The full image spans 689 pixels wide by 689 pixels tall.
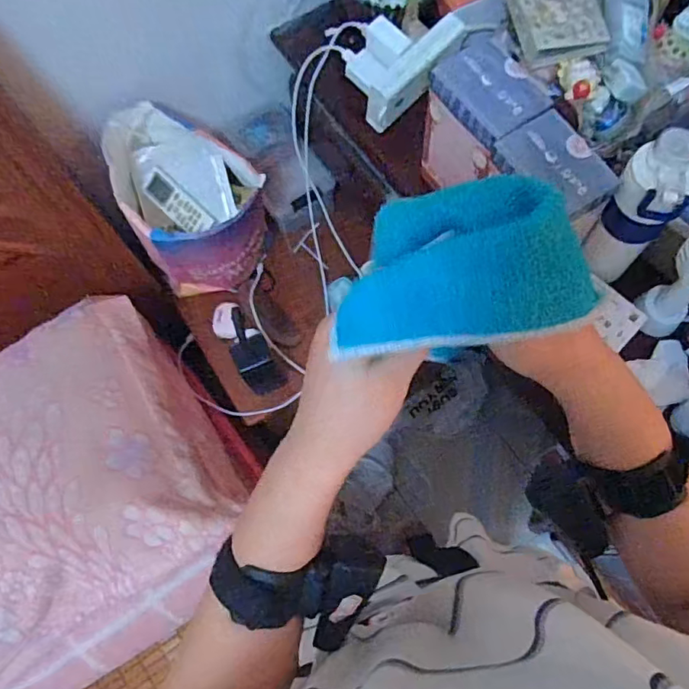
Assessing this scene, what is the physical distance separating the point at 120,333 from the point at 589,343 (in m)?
0.63

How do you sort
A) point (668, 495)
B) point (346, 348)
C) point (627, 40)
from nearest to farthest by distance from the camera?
point (346, 348), point (668, 495), point (627, 40)

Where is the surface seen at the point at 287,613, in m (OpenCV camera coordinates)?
(-0.032, 0.156, 0.296)

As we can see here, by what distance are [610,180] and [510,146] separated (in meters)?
0.11

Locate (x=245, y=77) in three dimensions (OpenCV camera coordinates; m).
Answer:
(-0.150, -0.414, 0.914)

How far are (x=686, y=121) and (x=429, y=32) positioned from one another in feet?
1.16

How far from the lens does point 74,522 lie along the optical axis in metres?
0.63

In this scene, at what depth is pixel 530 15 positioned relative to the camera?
2.356 feet

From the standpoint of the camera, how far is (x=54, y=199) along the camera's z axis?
2.456 ft

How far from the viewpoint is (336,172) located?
98.1 centimetres

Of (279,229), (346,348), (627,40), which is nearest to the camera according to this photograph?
(346,348)

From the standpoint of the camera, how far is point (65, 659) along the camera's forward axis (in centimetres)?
69.3

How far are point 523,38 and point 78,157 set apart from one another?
0.63 meters

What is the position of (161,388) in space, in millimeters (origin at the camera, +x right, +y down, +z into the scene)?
(-248, 66, 761)

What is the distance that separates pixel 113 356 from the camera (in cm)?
73.3

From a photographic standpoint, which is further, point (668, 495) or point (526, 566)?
point (526, 566)

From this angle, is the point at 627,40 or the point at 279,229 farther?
the point at 279,229

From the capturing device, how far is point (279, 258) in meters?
1.01

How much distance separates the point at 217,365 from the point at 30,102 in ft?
1.40

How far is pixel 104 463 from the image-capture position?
65.8cm

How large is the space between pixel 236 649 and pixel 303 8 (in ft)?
2.83

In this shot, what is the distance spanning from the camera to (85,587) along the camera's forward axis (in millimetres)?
652

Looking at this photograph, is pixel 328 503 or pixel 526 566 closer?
pixel 328 503
